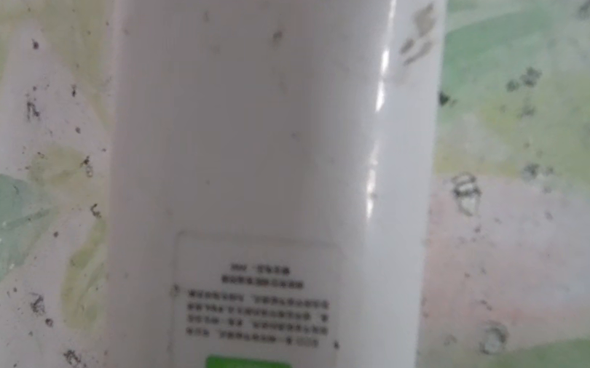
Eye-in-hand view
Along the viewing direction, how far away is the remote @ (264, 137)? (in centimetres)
The depth is 7.8 cm.
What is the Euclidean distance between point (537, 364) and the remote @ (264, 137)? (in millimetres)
Close to 63 mm.
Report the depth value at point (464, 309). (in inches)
About 3.8 in.
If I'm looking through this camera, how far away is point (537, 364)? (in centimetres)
It's 9.3 cm away.
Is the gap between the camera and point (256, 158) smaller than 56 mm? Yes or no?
No.
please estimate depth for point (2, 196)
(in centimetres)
Approximately 14.4 cm.
